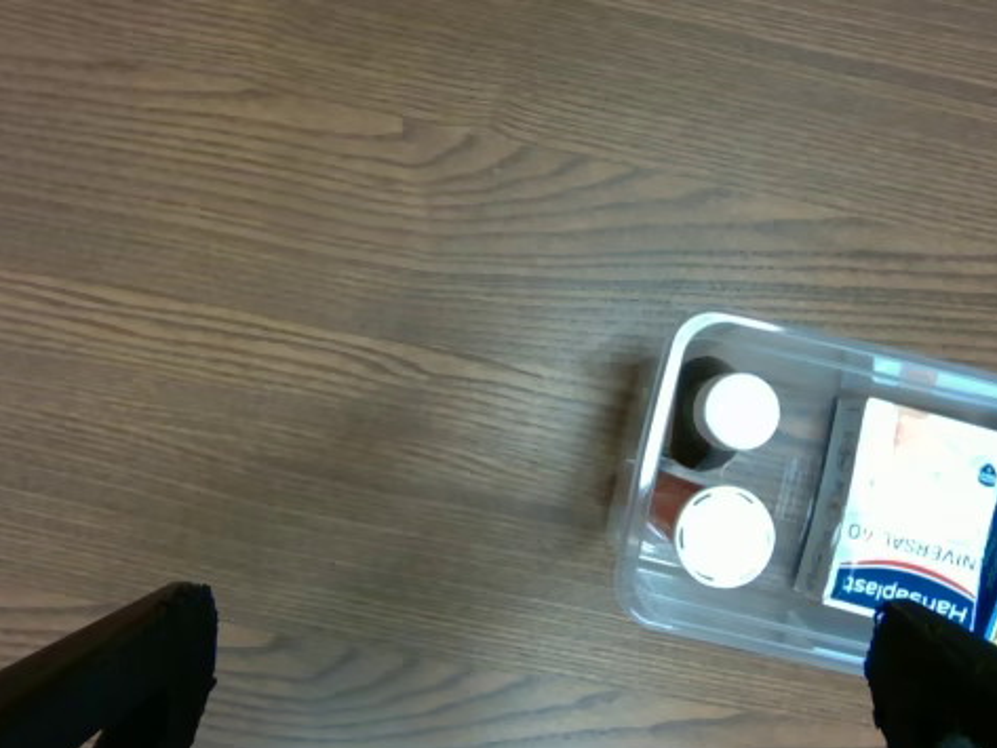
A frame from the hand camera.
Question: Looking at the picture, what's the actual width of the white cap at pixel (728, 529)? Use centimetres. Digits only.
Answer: 3.4

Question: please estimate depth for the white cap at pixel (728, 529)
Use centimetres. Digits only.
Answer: 23.1

